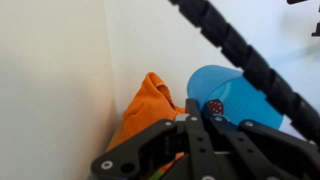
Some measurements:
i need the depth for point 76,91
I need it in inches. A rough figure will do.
I'd estimate 18 inches.
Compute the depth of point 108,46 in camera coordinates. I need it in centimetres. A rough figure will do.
Roughly 70 centimetres from the viewpoint.
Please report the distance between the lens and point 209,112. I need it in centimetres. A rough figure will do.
Around 14 centimetres.
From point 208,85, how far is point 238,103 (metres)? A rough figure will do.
That's roughly 0.07 metres.
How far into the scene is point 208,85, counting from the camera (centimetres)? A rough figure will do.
I'd say 15 centimetres.
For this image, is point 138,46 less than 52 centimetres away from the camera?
Nope.
